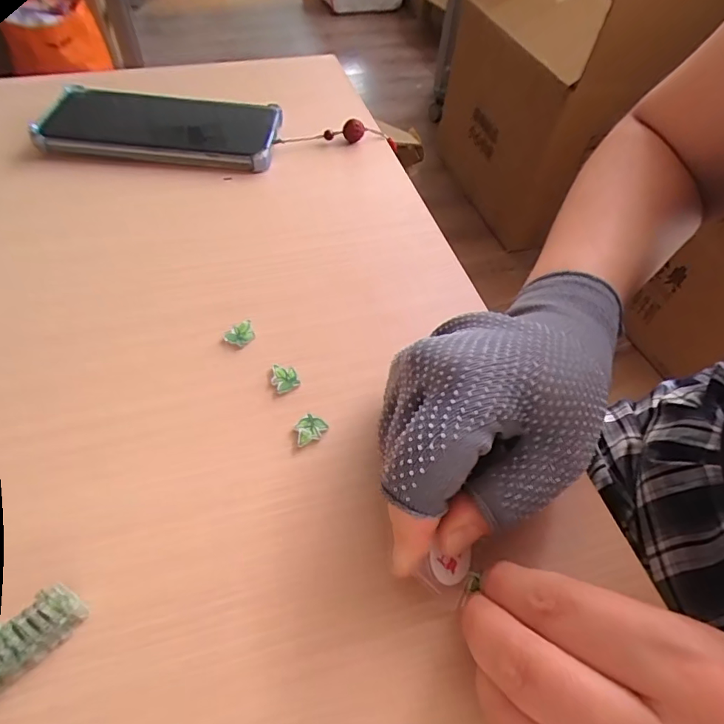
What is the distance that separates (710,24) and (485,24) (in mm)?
488

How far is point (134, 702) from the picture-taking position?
167mm

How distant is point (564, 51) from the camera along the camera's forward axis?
1.203 metres

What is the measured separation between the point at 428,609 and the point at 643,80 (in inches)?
51.73

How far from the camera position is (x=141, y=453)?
0.222 m

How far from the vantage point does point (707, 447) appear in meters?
0.342

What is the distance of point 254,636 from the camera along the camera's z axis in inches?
7.10

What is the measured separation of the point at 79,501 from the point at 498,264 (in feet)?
4.286

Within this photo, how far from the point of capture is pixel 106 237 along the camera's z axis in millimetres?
312

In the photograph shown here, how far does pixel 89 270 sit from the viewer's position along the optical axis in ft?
0.967

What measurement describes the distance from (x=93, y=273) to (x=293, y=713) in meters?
0.253

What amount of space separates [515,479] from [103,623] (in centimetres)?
16.1

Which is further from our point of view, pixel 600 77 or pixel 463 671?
pixel 600 77

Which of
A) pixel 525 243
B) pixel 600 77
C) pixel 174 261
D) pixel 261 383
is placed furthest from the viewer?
pixel 525 243

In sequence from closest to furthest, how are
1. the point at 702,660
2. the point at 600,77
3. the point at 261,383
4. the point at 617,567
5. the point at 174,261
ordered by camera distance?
the point at 702,660 → the point at 617,567 → the point at 261,383 → the point at 174,261 → the point at 600,77

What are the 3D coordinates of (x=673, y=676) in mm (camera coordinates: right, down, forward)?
(75, 76, 119)

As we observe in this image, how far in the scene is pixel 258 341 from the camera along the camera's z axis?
0.264 metres

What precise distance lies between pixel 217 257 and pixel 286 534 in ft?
0.579

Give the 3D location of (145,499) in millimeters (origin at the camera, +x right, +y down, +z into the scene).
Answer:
(-92, 59, 209)

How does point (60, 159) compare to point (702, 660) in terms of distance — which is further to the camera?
point (60, 159)

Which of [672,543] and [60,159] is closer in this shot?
[672,543]

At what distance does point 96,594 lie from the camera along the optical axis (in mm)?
186

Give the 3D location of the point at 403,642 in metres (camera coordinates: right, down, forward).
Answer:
(0.015, 0.104, 0.182)
